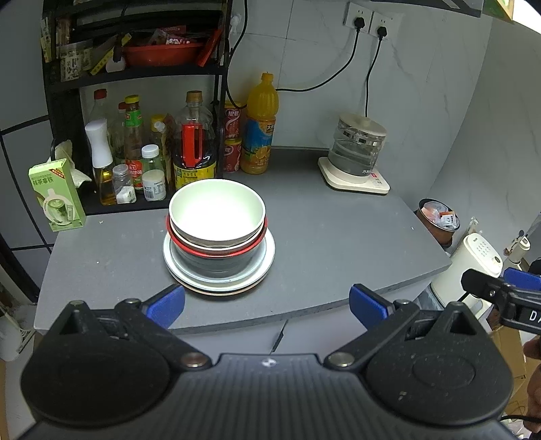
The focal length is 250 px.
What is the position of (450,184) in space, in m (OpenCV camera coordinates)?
(0.916, -0.203, 1.021)

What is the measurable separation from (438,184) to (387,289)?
0.945 meters

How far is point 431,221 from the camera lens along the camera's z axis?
35.34 inches

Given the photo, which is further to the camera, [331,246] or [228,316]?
[331,246]

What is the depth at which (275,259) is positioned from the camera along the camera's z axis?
48.6 centimetres

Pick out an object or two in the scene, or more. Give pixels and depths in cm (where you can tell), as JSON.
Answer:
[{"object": "black rack", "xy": [64, 112]}, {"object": "grey counter", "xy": [338, 237], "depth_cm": 56.1}]

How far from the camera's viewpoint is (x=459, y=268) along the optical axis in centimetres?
66.2

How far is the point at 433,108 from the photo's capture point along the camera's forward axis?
2.571 feet

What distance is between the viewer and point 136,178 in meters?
0.519

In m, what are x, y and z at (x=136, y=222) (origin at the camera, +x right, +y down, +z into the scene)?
(-0.288, -0.005, 0.496)

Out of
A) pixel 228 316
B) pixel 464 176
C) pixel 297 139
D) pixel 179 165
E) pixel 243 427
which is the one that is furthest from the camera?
pixel 464 176

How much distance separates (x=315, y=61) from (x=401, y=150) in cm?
54.4

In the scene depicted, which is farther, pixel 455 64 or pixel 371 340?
pixel 455 64

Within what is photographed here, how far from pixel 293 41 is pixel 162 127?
0.406 m

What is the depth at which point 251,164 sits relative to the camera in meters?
0.673

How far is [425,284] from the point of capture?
603mm

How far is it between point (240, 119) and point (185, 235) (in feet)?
1.338

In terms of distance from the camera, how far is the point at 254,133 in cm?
61.0
